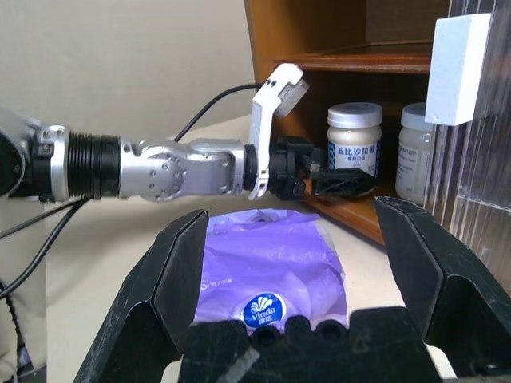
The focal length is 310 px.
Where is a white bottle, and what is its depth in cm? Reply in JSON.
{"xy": [354, 133], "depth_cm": 30.8}
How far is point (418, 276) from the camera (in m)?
0.077
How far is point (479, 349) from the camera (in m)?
0.063
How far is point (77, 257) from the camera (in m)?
0.293
